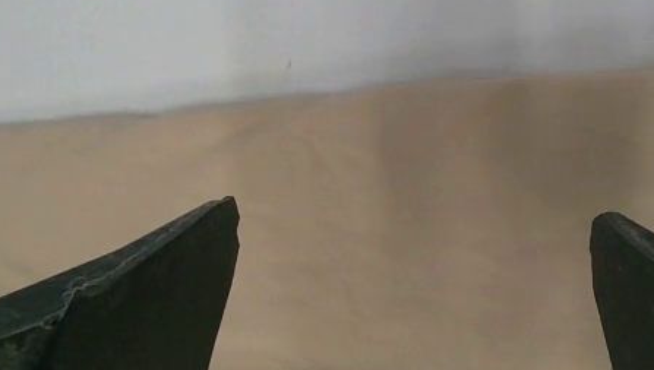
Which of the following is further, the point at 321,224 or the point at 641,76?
the point at 321,224

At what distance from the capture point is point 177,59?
11.40 inches

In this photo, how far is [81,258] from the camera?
322 mm

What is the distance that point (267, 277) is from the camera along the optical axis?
28.0cm

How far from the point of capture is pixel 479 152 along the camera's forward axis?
23.6 cm

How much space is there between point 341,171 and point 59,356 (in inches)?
7.20

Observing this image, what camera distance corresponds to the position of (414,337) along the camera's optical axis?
9.99 inches

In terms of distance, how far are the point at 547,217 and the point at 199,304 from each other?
144 millimetres

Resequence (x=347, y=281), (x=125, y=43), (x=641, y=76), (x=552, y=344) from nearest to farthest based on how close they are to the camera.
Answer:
(x=641, y=76)
(x=552, y=344)
(x=347, y=281)
(x=125, y=43)

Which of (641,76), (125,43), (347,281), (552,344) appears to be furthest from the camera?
(125,43)

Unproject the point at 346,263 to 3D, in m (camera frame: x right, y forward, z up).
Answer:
(0.009, 0.264, -0.032)

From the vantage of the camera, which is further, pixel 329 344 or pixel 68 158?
pixel 68 158

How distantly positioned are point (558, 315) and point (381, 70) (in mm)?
116

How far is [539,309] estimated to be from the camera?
0.760 ft

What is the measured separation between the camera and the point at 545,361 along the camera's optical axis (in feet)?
0.763

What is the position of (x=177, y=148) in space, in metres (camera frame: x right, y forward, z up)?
(-0.064, 0.293, 0.017)

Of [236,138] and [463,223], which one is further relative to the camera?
[236,138]

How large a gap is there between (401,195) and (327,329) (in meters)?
0.066

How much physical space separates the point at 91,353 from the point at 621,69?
0.628ft

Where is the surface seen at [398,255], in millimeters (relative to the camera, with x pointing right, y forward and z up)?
(29, 254, -28)

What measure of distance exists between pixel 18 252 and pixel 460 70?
23.7 centimetres

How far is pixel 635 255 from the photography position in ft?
0.363

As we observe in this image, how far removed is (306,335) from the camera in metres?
0.274
